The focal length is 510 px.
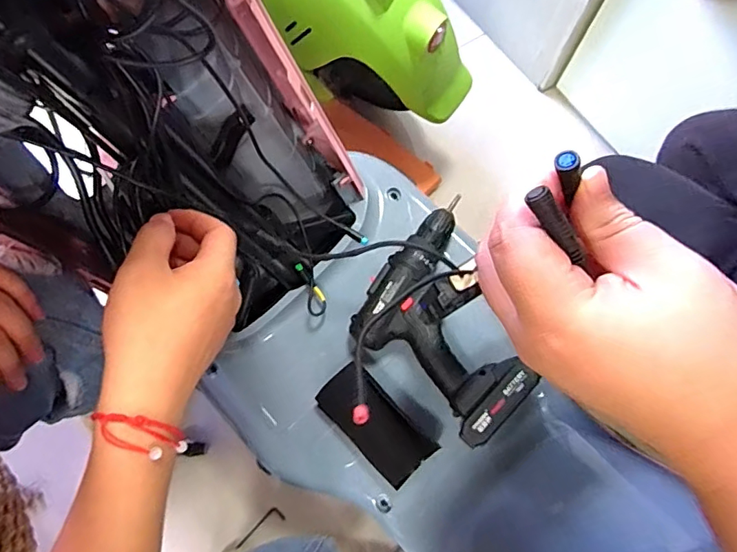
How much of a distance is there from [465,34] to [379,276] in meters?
0.734

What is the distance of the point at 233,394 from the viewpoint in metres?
0.619

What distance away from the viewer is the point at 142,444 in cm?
25.7

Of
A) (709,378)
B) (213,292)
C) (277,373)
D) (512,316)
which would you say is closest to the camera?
(709,378)

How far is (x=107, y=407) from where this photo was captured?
25.8 centimetres

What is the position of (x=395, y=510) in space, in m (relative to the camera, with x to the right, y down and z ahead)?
(0.031, 0.263, 0.571)

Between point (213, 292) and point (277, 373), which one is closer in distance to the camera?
point (213, 292)

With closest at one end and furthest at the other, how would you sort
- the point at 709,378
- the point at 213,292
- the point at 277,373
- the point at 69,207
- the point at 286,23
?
the point at 709,378, the point at 213,292, the point at 69,207, the point at 277,373, the point at 286,23

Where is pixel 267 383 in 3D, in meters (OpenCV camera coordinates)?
(-0.121, 0.128, 0.610)

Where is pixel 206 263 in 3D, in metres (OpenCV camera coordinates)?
(-0.097, -0.007, 0.303)

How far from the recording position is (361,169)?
2.153 ft

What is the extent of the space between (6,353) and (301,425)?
318 millimetres

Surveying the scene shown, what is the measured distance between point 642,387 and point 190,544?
2.501ft

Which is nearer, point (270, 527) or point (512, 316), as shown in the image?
point (512, 316)

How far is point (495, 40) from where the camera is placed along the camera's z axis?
1.033 metres

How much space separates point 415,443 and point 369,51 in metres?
0.509

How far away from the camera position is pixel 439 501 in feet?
1.792

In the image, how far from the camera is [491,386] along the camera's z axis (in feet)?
1.711

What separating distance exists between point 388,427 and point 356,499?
0.318 feet

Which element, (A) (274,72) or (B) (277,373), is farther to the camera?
(B) (277,373)

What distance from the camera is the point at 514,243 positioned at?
0.628 feet

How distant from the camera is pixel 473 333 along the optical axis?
598mm

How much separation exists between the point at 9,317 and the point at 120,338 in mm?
148
